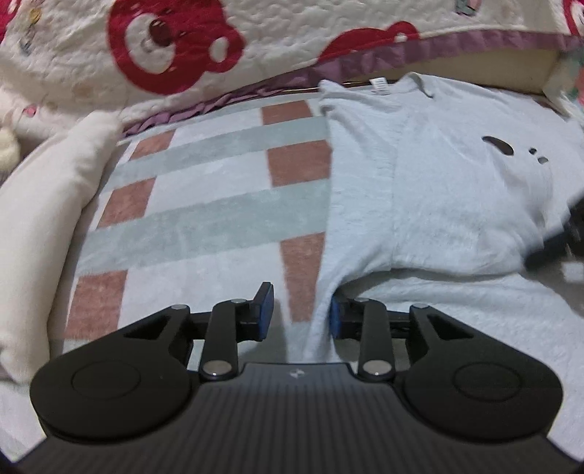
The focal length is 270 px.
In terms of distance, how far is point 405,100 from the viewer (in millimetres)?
345

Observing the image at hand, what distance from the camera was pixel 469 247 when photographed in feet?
0.544

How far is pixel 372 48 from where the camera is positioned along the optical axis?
34.7cm

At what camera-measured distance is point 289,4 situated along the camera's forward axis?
0.952ft

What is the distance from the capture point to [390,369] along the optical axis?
61 millimetres

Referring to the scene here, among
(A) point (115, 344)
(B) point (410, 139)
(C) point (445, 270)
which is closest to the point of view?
(A) point (115, 344)

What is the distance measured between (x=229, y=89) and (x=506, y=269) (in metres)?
0.430

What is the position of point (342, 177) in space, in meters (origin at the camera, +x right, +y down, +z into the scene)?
(0.042, -0.050, 0.234)

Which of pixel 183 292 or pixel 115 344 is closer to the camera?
pixel 115 344

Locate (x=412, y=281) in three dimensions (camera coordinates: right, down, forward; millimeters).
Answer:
(75, 30, 159)

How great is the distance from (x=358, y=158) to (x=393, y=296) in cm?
14.5

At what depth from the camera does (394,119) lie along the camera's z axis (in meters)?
0.293

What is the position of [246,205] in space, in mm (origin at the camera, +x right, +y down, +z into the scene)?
(-43, -25, 239)

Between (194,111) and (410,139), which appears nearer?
(410,139)

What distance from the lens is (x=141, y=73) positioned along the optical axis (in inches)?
12.90

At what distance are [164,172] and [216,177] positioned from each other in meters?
0.076

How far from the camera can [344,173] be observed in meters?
0.237

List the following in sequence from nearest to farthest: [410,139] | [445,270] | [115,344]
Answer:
[115,344] < [445,270] < [410,139]

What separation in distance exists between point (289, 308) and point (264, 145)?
20.7 centimetres

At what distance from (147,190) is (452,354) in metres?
0.305

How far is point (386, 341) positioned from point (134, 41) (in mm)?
480

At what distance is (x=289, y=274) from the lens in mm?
184

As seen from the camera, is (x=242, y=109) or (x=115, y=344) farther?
(x=242, y=109)
